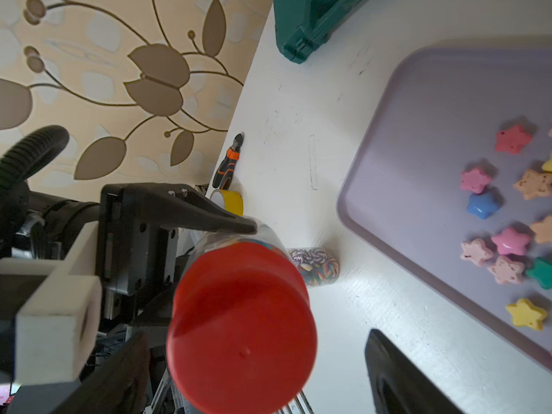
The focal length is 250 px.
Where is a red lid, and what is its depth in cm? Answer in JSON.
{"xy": [240, 334], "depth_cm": 9.9}
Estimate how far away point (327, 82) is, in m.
0.40
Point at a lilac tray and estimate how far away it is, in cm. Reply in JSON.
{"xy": [407, 142], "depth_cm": 29.2}
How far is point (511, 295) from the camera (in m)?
0.22
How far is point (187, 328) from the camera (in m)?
0.10
